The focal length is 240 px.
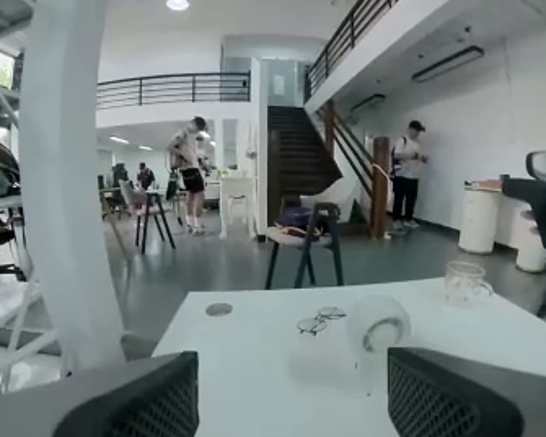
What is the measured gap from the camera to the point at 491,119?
7.320 ft

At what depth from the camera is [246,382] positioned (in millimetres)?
311

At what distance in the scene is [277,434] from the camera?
22.5 cm

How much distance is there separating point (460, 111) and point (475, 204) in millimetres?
1452

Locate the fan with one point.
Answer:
[372,336]

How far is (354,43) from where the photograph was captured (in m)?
3.337

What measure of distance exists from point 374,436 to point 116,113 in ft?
22.496

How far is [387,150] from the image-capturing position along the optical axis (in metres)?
2.747

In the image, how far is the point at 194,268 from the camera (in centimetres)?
210.9

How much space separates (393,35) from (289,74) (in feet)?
15.466

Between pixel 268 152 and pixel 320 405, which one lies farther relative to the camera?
pixel 268 152

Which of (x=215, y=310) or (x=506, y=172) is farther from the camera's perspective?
(x=506, y=172)

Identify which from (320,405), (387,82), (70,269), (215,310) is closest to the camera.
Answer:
(320,405)

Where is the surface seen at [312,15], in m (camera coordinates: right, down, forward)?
(0.956, -5.399, 5.461)

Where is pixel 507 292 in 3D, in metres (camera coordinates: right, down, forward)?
(1.784, 0.551, 1.366)

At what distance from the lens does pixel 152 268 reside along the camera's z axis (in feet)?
6.896

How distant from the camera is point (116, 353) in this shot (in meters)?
0.968

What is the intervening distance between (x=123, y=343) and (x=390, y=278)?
6.259 ft
